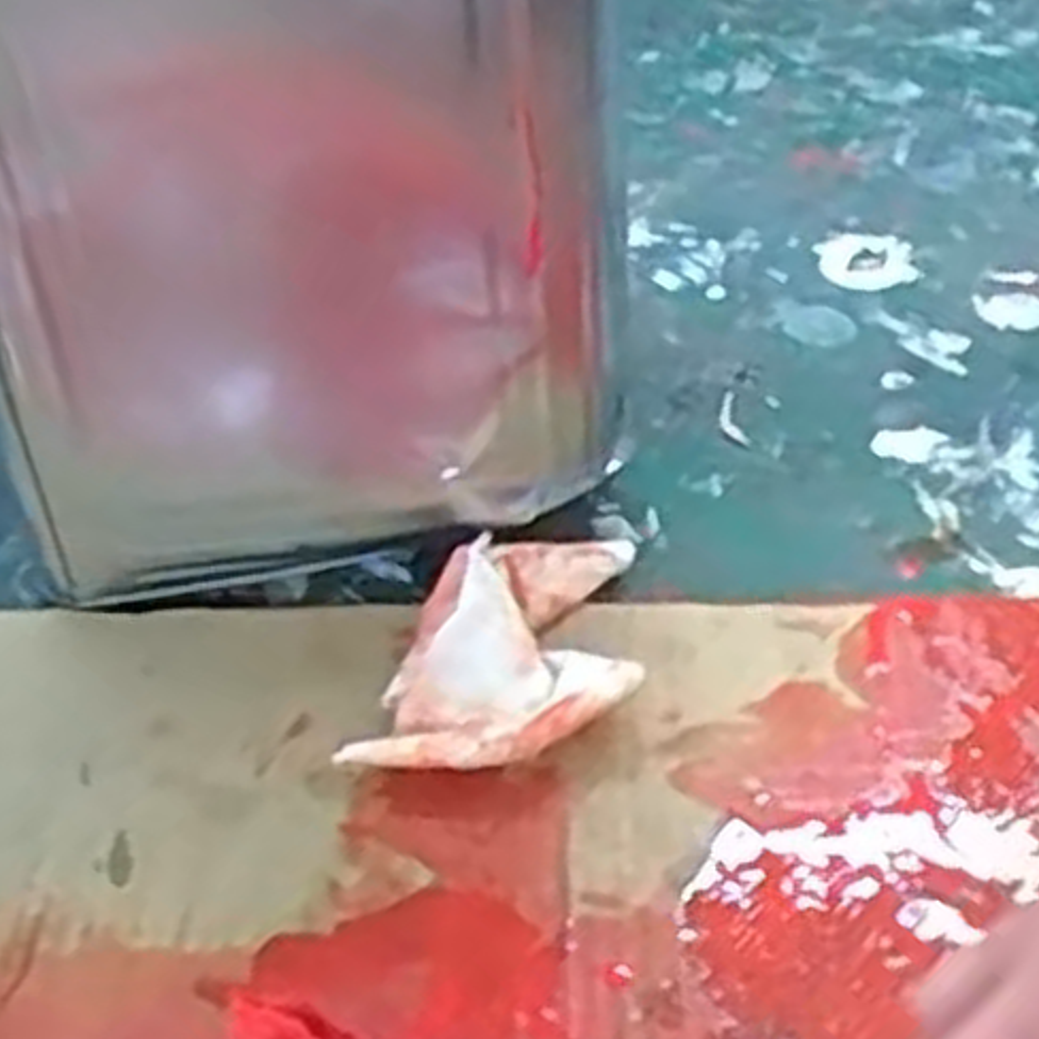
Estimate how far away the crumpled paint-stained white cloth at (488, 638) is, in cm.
53.5
